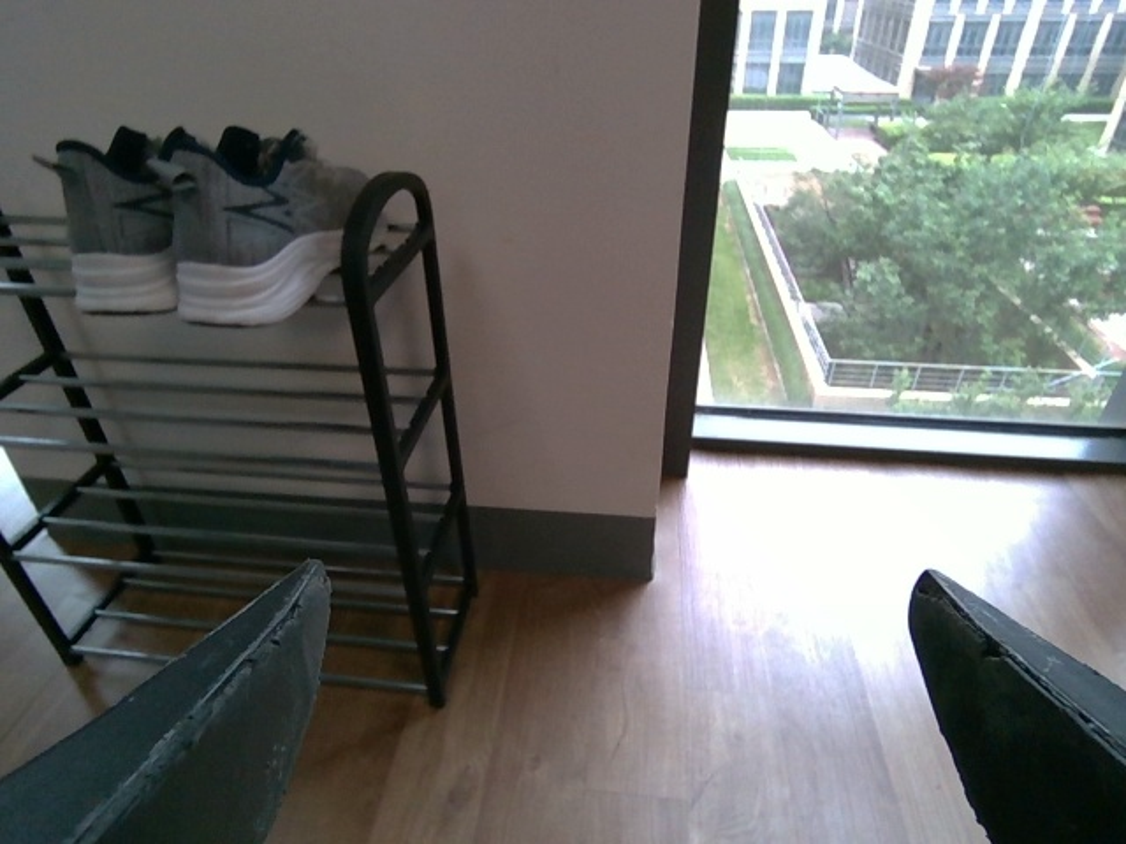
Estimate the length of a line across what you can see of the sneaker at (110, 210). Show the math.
Actual size: about 11.8 cm
Endpoints: (96, 149), (133, 312)
Apparent size = sqrt((133 - 96)^2 + (312 - 149)^2) = 167 px
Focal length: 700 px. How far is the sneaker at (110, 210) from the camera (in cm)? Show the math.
Depth = focal length * actual size / apparent size = 700 * 11.8 / 167 = 49.5 cm
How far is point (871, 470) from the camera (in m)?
1.217
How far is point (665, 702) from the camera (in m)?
0.830
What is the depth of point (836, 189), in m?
1.059
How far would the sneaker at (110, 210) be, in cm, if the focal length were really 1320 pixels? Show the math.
Depth = focal length * actual size / apparent size = 1320 * 11.8 / 167 = 93.3 cm
